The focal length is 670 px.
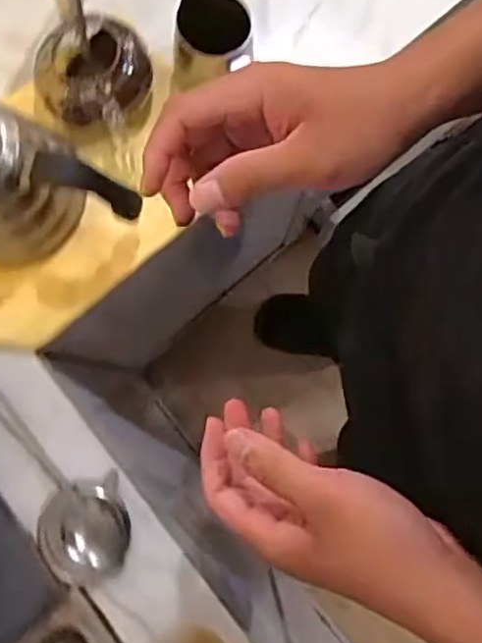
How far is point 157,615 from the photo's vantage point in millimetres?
566

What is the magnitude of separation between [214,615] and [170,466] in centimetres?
38.3

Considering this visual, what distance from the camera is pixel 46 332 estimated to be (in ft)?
1.875

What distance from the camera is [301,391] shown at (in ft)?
4.574

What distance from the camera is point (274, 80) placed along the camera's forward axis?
1.043 ft

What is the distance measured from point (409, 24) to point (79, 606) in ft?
1.937

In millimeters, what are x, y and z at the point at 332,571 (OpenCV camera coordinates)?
(44, 122, 363)

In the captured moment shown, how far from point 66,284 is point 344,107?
0.338 m

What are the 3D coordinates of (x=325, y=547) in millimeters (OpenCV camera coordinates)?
(41, 109, 360)

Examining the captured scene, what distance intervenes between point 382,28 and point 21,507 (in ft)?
1.780

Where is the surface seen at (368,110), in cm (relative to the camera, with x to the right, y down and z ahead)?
(6.1, -10.3, 31.6)

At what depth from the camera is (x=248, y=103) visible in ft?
1.029

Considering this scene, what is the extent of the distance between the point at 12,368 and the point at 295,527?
31.2 centimetres

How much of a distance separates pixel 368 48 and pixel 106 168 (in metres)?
0.280

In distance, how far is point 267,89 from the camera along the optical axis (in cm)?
31.3

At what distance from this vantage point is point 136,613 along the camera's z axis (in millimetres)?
564

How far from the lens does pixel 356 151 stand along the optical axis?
1.046ft

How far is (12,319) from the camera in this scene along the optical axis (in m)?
0.571
